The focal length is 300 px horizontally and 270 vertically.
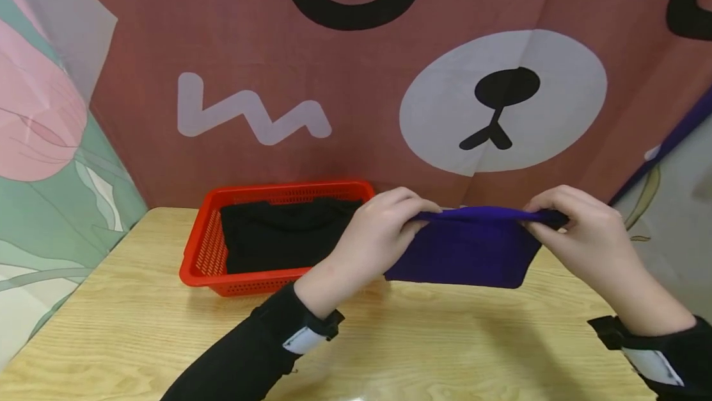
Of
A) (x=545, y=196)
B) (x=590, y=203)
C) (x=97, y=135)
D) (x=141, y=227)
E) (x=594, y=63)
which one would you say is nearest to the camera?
(x=590, y=203)

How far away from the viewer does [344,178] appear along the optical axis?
0.65m

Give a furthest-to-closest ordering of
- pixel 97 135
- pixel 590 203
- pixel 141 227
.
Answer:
1. pixel 141 227
2. pixel 97 135
3. pixel 590 203

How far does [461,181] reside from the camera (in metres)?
0.65

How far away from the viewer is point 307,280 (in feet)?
0.99

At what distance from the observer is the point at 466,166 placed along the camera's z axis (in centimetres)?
61.7

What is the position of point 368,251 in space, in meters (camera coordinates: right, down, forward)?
(0.012, 0.055, 0.297)

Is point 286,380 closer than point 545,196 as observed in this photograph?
No

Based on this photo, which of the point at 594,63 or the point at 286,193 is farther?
the point at 286,193

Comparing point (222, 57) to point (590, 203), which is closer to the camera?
point (590, 203)

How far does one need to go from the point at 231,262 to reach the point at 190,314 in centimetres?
21.4

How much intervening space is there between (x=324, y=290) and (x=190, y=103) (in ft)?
1.51

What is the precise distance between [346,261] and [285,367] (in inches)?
5.40

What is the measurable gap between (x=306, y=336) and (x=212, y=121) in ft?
1.53

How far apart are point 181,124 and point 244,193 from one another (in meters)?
0.18

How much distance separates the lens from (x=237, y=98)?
524 millimetres

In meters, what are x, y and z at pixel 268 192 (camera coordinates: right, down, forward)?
(-0.184, -0.018, 0.623)

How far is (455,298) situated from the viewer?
1.829 ft

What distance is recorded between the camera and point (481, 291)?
1.907 ft

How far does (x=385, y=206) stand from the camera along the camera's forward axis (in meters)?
0.31

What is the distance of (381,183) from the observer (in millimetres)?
659

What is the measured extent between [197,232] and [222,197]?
0.11 metres

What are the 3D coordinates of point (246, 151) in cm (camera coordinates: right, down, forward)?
(-22.3, -11.0, 60.3)
